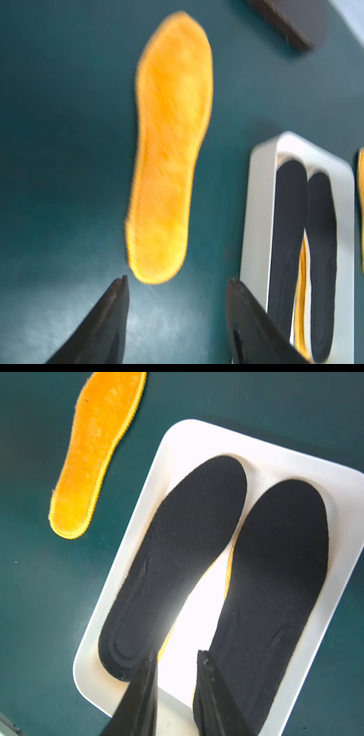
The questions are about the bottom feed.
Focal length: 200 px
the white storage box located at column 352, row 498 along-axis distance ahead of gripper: 11.7 cm.
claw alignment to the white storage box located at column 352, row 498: 15.4 cm to the right; 4.6 cm up.
